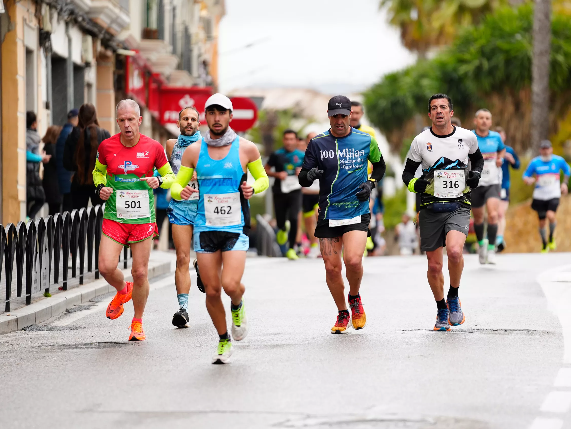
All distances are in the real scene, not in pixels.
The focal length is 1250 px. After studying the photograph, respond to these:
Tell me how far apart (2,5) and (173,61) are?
15541 mm

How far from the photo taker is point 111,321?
1110 cm

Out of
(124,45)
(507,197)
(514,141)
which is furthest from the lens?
(514,141)

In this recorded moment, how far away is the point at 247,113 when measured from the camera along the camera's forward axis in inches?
1318

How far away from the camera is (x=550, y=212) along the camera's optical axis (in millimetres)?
21286

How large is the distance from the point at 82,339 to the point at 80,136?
399 cm

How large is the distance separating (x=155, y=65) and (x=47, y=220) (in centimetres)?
2143

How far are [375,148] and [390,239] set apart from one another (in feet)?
189

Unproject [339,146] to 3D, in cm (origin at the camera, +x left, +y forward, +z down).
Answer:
(-42, 967, -53)

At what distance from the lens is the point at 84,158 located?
44.6 ft

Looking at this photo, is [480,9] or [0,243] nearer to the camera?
[0,243]

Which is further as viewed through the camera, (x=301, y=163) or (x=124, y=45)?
(x=124, y=45)

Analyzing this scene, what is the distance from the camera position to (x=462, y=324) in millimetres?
10292

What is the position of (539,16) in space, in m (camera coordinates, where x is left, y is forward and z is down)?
(-7.51, 36.73, -5.85)

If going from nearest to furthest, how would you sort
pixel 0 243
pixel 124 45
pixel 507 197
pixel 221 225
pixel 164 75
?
pixel 221 225 < pixel 0 243 < pixel 507 197 < pixel 124 45 < pixel 164 75

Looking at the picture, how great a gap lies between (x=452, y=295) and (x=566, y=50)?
127ft

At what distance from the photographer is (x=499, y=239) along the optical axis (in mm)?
18205

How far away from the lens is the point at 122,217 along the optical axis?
31.8ft

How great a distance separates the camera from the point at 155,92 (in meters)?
35.1

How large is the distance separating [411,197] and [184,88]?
89.1ft

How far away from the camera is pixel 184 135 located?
1063 cm

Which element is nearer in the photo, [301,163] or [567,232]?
[301,163]

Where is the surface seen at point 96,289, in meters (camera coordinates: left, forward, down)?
(2.01, 13.32, 0.79)
